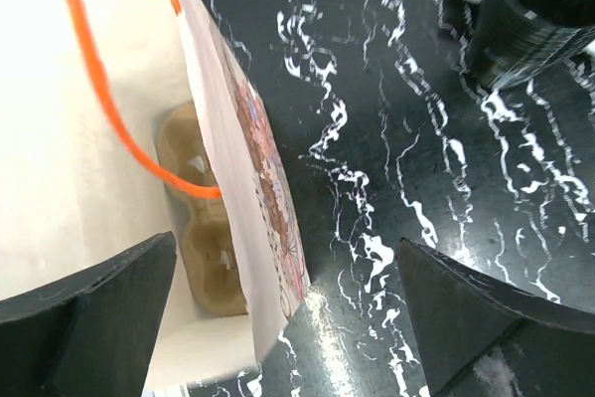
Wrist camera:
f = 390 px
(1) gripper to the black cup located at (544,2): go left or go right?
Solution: Right.
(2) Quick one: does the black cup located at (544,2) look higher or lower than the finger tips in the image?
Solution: Higher.
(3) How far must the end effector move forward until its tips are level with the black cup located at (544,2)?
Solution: 25.4 cm.
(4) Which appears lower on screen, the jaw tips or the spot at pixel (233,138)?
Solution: The jaw tips.
